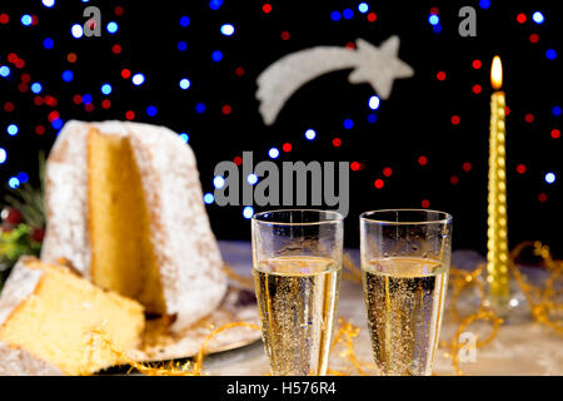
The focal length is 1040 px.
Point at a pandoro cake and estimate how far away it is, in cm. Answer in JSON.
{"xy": [134, 217], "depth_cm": 100.5}
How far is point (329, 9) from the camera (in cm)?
122.0
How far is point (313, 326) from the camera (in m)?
0.67
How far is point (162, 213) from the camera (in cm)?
96.9
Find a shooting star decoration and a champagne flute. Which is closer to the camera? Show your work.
Shooting star decoration: pixel (328, 63), depth: about 123.3 cm
Champagne flute: pixel (297, 286), depth: about 66.9 cm
Comparison: 66.9 < 123.3
Closer: champagne flute
